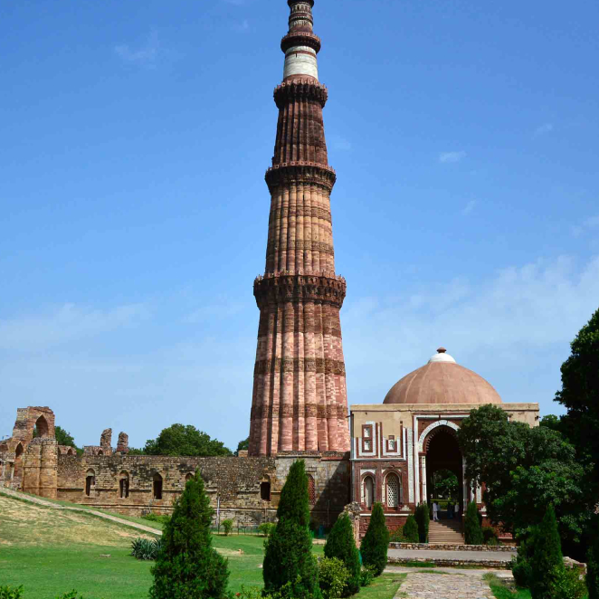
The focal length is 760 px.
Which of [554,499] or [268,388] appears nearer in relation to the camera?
[554,499]

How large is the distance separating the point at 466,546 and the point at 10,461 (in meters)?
21.6

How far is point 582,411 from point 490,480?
4331mm

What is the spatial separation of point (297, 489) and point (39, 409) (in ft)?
102

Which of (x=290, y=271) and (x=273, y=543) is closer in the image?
(x=273, y=543)

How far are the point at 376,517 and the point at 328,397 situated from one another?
62.9ft

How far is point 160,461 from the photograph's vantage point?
3649cm

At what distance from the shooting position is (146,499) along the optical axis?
36.0 meters

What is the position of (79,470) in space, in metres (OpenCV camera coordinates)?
(-10.71, 8.34, 36.80)

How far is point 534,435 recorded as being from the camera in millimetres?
23528

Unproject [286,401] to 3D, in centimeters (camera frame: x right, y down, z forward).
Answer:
(-64, 500, 3712)

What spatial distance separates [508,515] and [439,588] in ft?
24.3

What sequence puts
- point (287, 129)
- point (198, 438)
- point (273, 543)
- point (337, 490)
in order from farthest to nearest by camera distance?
point (198, 438) > point (287, 129) > point (337, 490) > point (273, 543)

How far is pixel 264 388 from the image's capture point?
37.8 meters

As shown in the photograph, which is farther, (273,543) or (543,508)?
(543,508)

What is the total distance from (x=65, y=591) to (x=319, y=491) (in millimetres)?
22841

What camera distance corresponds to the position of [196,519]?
790cm

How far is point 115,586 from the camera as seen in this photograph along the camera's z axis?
554 inches

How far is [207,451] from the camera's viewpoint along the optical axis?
62.5 meters

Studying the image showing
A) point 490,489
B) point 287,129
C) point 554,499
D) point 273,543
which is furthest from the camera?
point 287,129

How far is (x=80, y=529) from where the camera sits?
24.1 metres

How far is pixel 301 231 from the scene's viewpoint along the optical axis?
39.3 m

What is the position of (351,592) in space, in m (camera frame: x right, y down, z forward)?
(1.03, 5.78, 14.83)
